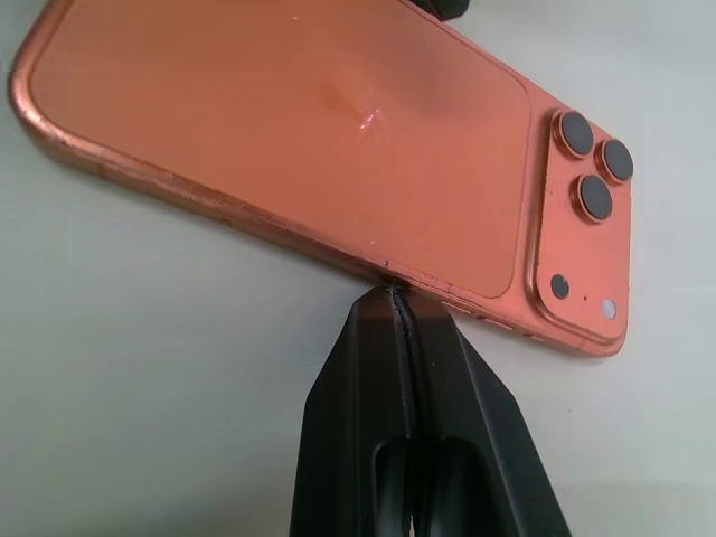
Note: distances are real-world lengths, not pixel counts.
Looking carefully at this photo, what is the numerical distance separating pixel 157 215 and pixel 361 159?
44 mm

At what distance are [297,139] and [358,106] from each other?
0.018 meters

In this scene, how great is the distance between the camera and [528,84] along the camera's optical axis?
0.420ft

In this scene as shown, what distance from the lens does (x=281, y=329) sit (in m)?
0.095

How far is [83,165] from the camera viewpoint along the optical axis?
78 mm

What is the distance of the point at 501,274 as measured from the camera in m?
0.108

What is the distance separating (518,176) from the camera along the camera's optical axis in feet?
0.387

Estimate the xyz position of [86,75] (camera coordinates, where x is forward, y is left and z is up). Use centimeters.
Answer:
(7.6, 4.6, 3.4)

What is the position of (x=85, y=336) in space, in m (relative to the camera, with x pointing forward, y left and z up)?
(0.082, 0.050, -0.013)

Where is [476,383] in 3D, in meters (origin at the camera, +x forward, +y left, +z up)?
(0.065, -0.018, -0.017)

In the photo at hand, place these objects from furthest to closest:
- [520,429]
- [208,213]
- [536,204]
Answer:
[536,204] > [208,213] > [520,429]

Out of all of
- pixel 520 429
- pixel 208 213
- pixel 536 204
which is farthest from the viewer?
pixel 536 204

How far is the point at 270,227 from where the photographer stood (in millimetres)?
86

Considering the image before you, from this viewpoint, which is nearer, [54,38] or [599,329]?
[54,38]

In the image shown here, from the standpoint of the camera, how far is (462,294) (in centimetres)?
10.2

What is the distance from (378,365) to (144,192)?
56 millimetres

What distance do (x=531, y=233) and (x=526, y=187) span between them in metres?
0.013

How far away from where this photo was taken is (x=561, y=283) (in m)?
0.116

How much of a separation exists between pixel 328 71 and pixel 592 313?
0.309ft

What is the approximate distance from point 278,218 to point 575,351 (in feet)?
0.317

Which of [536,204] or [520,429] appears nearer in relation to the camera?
[520,429]

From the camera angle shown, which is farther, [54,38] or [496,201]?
[496,201]

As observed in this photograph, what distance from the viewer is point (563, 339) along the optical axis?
11.7cm
